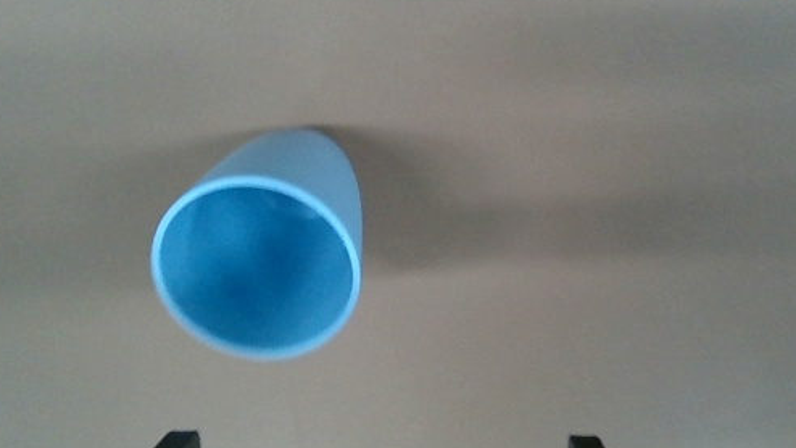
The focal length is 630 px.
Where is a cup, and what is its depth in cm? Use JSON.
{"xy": [260, 265], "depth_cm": 30.0}
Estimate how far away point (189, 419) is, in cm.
40.3
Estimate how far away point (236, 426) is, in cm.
40.5
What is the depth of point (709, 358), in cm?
38.2
